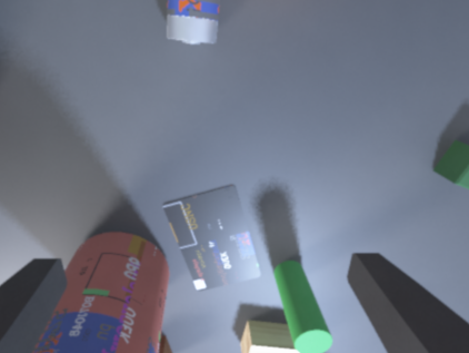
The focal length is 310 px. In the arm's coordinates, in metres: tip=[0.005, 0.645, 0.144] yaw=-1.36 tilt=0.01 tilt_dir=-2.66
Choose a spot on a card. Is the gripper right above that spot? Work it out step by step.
Card: at (213, 237)
Where the gripper would land: (206, 154)
Gap right in the picture ~ 0.004 m
Gap up in the picture ~ -0.066 m
Picture right, in the arm's axes = (cos(yaw), sin(yaw)) = (cos(-1.36), sin(-1.36)) = (0.209, -0.978)
Picture up, in the arm's axes = (-sin(yaw), cos(yaw)) = (0.978, 0.209)
Move = gap right * picture right + gap up * picture up = 0.004 * (0.209, -0.978) + (-0.066) * (0.978, 0.209) = (-0.064, -0.018) m
New position = tip + move = (0.005, 0.645) + (-0.064, -0.018) = (-0.059, 0.627) m
Distance to move = sqrt((-0.064)**2 + (-0.018)**2) = 0.066 m
Lined up (within 0.02 m)? 0.066 >= 0.02, so no
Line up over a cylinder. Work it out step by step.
Cylinder: at (301, 310)
Where the gripper would land: (206, 154)
Gap right in the picture ~ 0.060 m
Gap up in the picture ~ -0.091 m
Picture right, in the arm's axes = (cos(yaw), sin(yaw)) = (cos(-1.36), sin(-1.36)) = (0.209, -0.978)
Picture up, in the arm's axes = (-sin(yaw), cos(yaw)) = (0.978, 0.209)
Move = gap right * picture right + gap up * picture up = 0.060 * (0.209, -0.978) + (-0.091) * (0.978, 0.209) = (-0.076, -0.078) m
New position = tip + move = (0.005, 0.645) + (-0.076, -0.078) = (-0.071, 0.567) m
Distance to move = sqrt((-0.076)**2 + (-0.078)**2) = 0.109 m
Lined up already (within 0.02 m)? 0.109 >= 0.02, so no
